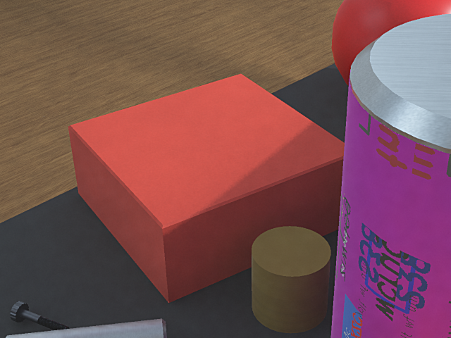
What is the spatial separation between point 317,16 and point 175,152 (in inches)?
91.97

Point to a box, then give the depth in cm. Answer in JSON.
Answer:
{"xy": [206, 179], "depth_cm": 28.4}

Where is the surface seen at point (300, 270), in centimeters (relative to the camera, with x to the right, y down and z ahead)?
(2.5, 3.4, 25.4)

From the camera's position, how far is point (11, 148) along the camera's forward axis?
1.897 meters

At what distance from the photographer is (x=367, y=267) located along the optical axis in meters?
0.173

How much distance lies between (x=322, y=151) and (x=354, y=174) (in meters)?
0.129

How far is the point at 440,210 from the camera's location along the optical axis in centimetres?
15.0

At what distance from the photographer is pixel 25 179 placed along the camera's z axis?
1779 millimetres

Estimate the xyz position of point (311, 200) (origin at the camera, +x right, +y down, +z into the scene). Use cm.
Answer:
(3.3, 1.2, 29.5)

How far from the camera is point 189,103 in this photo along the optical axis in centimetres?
33.3

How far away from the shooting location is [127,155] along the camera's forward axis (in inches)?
11.77

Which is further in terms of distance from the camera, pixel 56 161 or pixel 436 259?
pixel 56 161

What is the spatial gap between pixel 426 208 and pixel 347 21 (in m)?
0.236

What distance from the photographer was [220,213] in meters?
0.272

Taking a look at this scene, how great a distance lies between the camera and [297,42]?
7.826 feet

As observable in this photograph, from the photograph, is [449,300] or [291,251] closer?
[449,300]

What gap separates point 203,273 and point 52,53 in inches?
85.97
